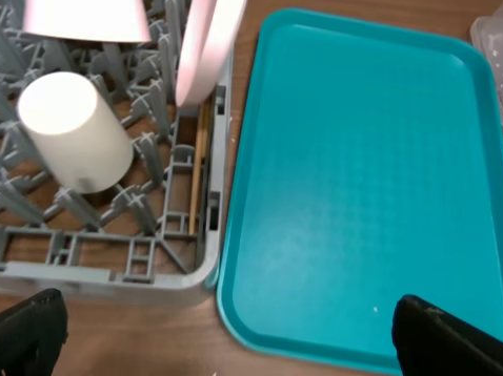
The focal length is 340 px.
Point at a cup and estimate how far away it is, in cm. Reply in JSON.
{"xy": [75, 130], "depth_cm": 24.3}
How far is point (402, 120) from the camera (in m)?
0.413
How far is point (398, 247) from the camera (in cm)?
35.2
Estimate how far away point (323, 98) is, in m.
0.413
